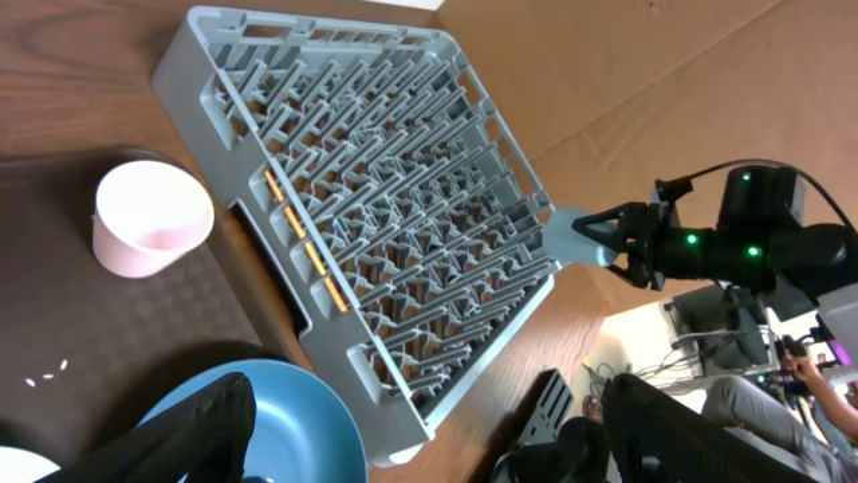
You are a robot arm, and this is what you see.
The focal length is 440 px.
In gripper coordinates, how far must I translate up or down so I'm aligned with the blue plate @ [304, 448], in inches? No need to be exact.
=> Down by 11 in.
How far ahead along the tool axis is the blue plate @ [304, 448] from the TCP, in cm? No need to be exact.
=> Around 21 cm.
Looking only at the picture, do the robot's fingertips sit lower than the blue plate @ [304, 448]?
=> No.
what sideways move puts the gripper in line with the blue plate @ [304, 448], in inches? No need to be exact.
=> Left by 5 in.
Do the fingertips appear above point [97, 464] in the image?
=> Yes.
